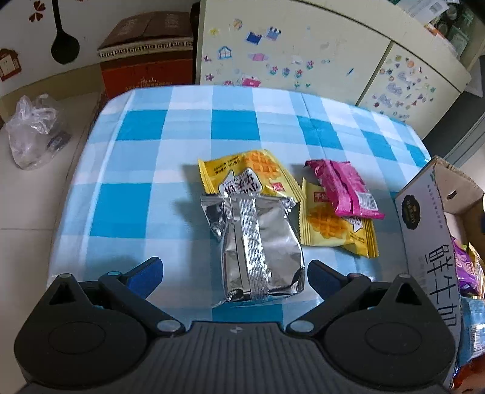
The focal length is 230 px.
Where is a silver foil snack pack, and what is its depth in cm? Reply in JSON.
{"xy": [261, 255], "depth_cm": 15.1}
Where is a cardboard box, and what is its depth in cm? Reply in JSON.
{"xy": [148, 48], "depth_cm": 34.8}
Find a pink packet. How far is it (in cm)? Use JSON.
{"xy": [347, 192], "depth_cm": 18.5}
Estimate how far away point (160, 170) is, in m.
0.207
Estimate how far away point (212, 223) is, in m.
0.169
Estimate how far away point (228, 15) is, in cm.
19.1
